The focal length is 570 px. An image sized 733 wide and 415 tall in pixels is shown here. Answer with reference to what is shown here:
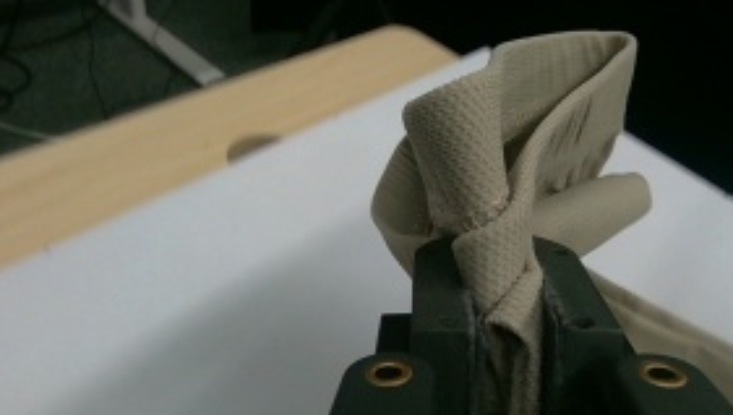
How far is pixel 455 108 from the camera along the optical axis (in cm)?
8.7

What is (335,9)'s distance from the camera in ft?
5.012

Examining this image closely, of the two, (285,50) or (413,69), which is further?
(285,50)

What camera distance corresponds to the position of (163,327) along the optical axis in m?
0.281

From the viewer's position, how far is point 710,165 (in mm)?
853

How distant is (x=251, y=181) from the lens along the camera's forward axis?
361 millimetres

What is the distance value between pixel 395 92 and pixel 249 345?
0.252 m

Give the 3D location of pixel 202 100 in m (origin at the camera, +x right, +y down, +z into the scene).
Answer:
(-0.120, -0.078, 0.446)

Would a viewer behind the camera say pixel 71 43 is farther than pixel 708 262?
Yes

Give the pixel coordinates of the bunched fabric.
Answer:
[515,181]

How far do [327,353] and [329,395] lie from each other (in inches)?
0.92

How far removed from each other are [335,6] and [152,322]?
4.478 feet

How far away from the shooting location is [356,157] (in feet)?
1.288

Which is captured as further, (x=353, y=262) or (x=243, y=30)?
(x=243, y=30)

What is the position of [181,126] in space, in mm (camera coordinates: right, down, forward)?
(-127, -55, 419)

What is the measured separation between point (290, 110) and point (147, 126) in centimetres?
10.2

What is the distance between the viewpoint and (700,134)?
0.854 meters

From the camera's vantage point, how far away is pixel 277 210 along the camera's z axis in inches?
13.67
